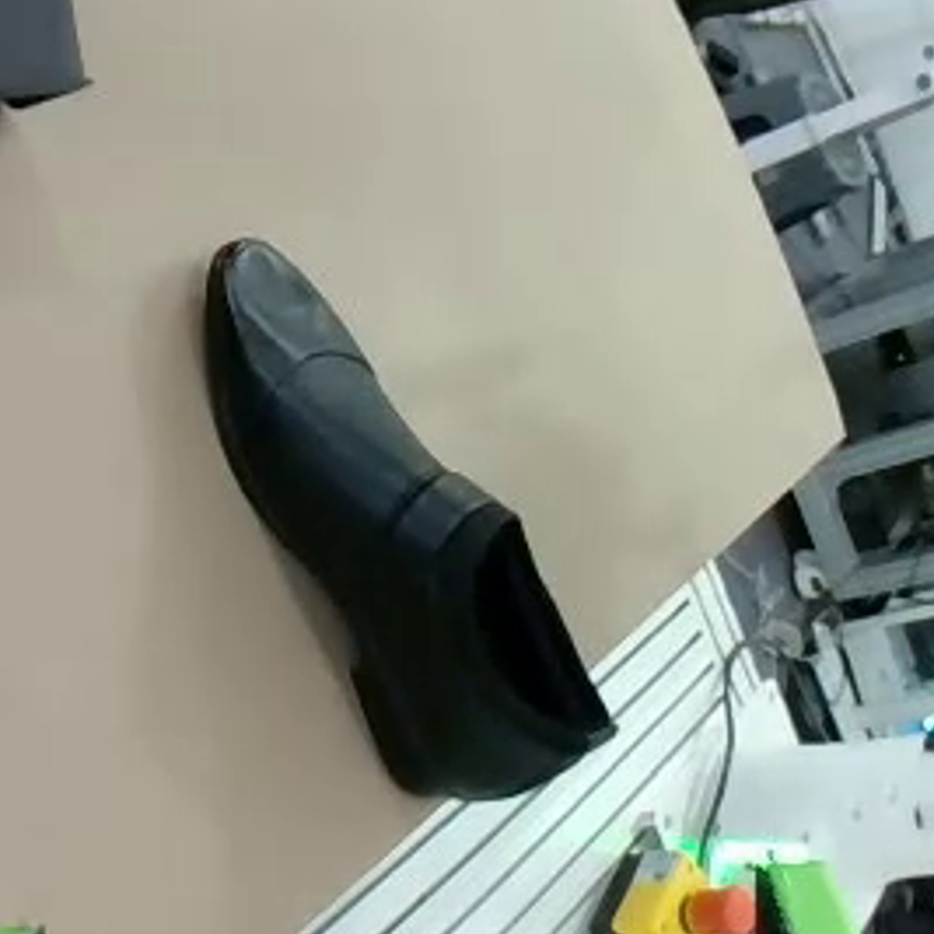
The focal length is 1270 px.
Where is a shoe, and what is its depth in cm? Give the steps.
Location: (477, 697)
Edge pixels: (242, 243), (528, 788)
Size in pixels = sqrt((528 - 242)^2 + (788 - 243)^2) = 615 px
True size: about 26.9 cm
Depth = focal length * true size / size in pixels = 1270 * 26.9 / 615 = 55.5 cm
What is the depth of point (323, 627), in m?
0.57
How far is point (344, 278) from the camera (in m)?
0.63
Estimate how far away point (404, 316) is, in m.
0.66
